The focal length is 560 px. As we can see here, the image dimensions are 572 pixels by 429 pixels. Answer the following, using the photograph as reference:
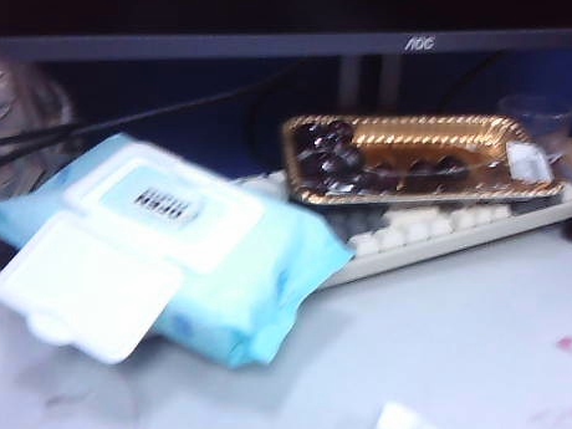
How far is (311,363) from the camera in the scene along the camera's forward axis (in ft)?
1.227

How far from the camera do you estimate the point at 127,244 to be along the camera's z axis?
35.8cm

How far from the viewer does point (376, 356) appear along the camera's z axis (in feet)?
1.243

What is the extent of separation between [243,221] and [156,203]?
59 mm

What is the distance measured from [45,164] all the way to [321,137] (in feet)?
0.753

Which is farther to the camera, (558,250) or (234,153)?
(234,153)

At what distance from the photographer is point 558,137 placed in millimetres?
583

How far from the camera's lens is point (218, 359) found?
13.71 inches

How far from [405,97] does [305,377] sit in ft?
1.164

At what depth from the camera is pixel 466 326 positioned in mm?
407

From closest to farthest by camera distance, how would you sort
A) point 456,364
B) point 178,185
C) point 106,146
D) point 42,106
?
point 456,364
point 178,185
point 106,146
point 42,106

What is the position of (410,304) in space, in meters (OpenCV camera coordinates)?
(0.097, 0.070, 0.430)

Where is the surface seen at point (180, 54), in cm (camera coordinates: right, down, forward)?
(-7.5, -11.5, 41.9)

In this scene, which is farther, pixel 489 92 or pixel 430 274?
pixel 489 92

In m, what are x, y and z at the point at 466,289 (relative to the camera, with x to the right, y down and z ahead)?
(0.147, 0.061, 0.447)

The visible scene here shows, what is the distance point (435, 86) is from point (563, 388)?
362 mm

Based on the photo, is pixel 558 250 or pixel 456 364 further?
pixel 558 250

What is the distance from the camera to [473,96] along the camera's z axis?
0.634 m

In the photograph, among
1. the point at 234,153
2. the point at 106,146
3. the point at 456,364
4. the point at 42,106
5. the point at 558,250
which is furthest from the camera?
the point at 234,153

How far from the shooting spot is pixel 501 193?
18.37 inches

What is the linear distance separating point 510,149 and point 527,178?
44 mm

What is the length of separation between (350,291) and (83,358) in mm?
197

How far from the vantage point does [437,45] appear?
0.460m
